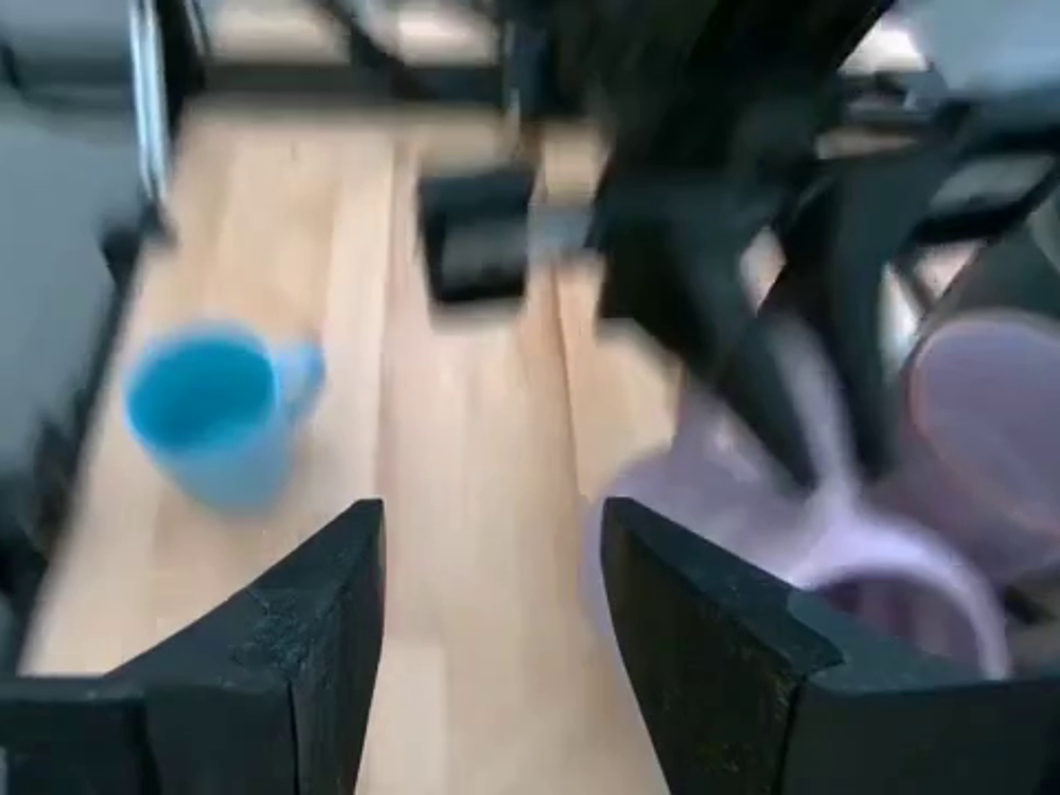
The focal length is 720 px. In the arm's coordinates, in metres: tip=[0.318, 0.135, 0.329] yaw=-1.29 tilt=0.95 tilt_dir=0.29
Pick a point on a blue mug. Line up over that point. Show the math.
Blue mug: pixel (221, 389)
Going straight down, the gripper lands at: (457, 782)
Gap right in the image ≈ -0.150 m
Gap up in the image ≈ 0.218 m
Image right, in the arm's axes = (cos(yaw), sin(yaw)) = (cos(-1.29), sin(-1.29)) = (0.277, -0.961)
Image up, in the arm's axes = (-sin(yaw), cos(yaw)) = (0.961, 0.277)
Move = gap right × image right + gap up × image up = -0.150 × (0.277, -0.961) + 0.218 × (0.961, 0.277) = (0.168, 0.205) m
Goal = tip + move = (0.318, 0.135) + (0.168, 0.205) = (0.486, 0.340) m
Distance to move = √(0.168² + 0.205²) = 0.265 m
Lined up already (within 0.02 m)? 0.265 ≥ 0.02, so no
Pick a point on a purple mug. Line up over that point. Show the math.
Purple mug: pixel (853, 553)
Going straight down, the gripper lands at: (457, 782)
Gap right in the image ≈ 0.093 m
Gap up in the image ≈ 0.022 m
Image right, in the arm's axes = (cos(yaw), sin(yaw)) = (cos(-1.29), sin(-1.29)) = (0.277, -0.961)
Image up, in the arm's axes = (-sin(yaw), cos(yaw)) = (0.961, 0.277)
Move = gap right × image right + gap up × image up = 0.093 × (0.277, -0.961) + 0.022 × (0.961, 0.277) = (0.047, -0.083) m
Goal = tip + move = (0.318, 0.135) + (0.047, -0.083) = (0.365, 0.052) m
Distance to move = √(0.047² + (-0.083)²) = 0.095 m
Lined up already (within 0.02 m)? 0.095 ≥ 0.02, so no
